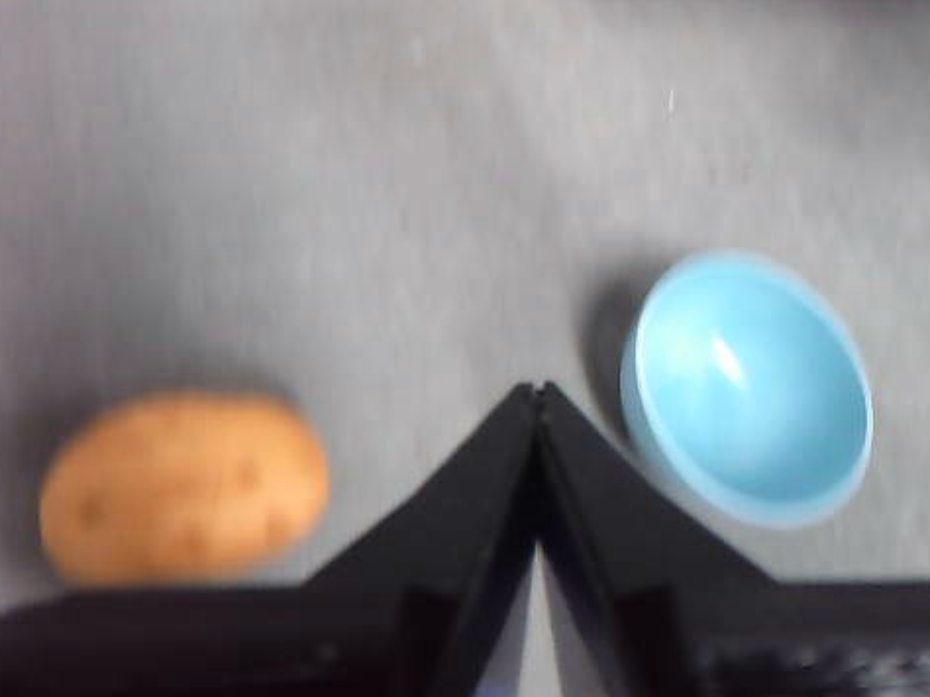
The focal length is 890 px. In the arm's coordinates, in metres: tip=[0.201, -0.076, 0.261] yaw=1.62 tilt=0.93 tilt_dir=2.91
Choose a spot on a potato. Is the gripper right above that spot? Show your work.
Potato: pixel (183, 485)
Where the gripper would land: (302, 643)
Gap right in the picture ≈ -0.051 m
Gap up in the picture ≈ 0.040 m
Picture right, in the arm's axes = (cos(yaw), sin(yaw)) = (cos(1.62), sin(1.62)) = (-0.049, 0.999)
Picture up, in the arm's axes = (-sin(yaw), cos(yaw)) = (-0.999, -0.049)
Move = gap right × picture right + gap up × picture up = -0.051 × (-0.049, 0.999) + 0.040 × (-0.999, -0.049) = (-0.037, -0.053) m
Target = tip + move = (0.201, -0.076) + (-0.037, -0.053) = (0.164, -0.129) m
Length of the move = √((-0.037)² + (-0.053)²) = 0.065 m
Lined up (within 0.02 m)? 0.065 ≥ 0.02, so no
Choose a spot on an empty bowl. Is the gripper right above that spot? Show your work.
Empty bowl: pixel (750, 385)
Where the gripper would land: (302, 643)
Gap right in the picture ≈ 0.204 m
Gap up in the picture ≈ 0.121 m
Picture right, in the arm's axes = (cos(yaw), sin(yaw)) = (cos(1.62), sin(1.62)) = (-0.049, 0.999)
Picture up, in the arm's axes = (-sin(yaw), cos(yaw)) = (-0.999, -0.049)
Move = gap right × picture right + gap up × picture up = 0.204 × (-0.049, 0.999) + 0.121 × (-0.999, -0.049) = (-0.131, 0.198) m
Target = tip + move = (0.201, -0.076) + (-0.131, 0.198) = (0.070, 0.122) m
Length of the move = √((-0.131)² + 0.198²) = 0.237 m
Lined up (within 0.02 m)? 0.237 ≥ 0.02, so no
